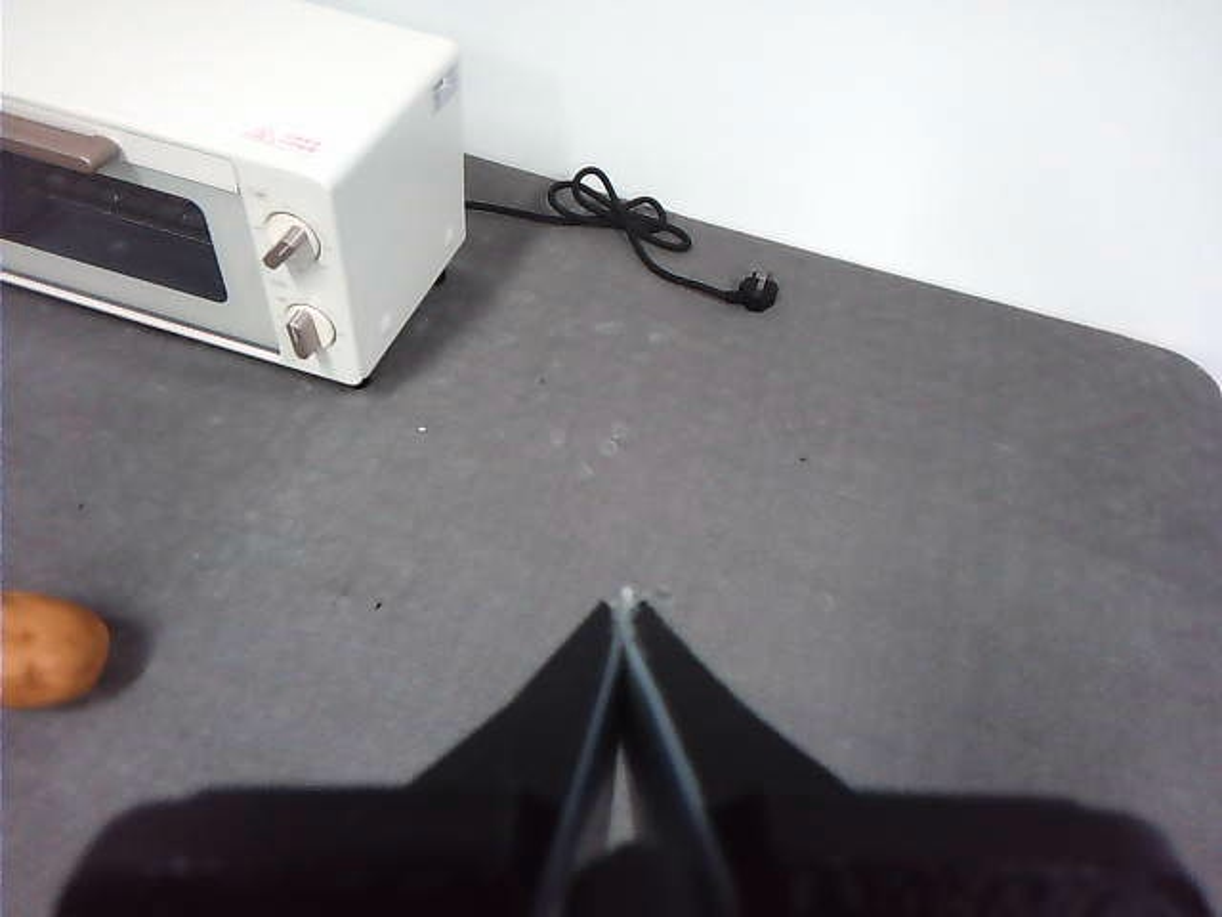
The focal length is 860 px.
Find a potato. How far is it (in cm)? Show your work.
Location: (48, 648)
Endpoints: (56, 598), (56, 705)
Size in the image = 705 − 598 = 107 px
Actual size ≈ 5.8 cm
Distance from the camera = focal length × actual size ÷ size in the image = 860 × 5.8 ÷ 107 = 46.6 cm
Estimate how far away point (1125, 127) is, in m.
0.725
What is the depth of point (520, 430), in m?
0.677
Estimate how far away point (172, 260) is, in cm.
60.5
